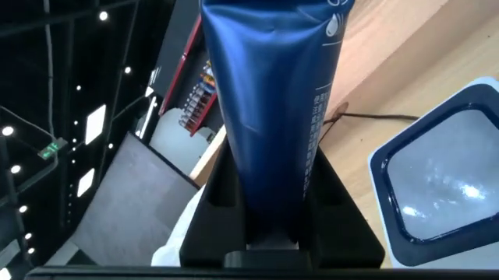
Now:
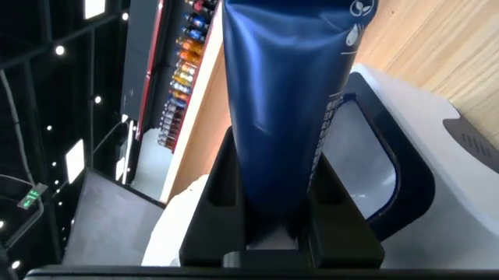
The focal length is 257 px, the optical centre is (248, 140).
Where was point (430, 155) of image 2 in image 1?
out of view
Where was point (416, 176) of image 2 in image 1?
out of view
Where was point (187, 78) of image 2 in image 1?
hidden
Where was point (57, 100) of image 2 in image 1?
[90, 63]
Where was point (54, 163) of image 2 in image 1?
[75, 122]
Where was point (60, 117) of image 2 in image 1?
[89, 80]
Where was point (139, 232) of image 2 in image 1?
[162, 202]
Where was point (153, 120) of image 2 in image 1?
[179, 100]
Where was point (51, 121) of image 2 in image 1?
[81, 82]
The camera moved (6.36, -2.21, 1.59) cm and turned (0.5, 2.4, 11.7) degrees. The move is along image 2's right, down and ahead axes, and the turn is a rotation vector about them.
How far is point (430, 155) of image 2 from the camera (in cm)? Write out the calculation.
Match in image 1: out of view, so can't triangulate
Estimated depth ≈ 8.8 cm
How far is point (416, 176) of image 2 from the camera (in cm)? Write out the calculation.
Match in image 1: out of view, so can't triangulate
Estimated depth ≈ 8.9 cm
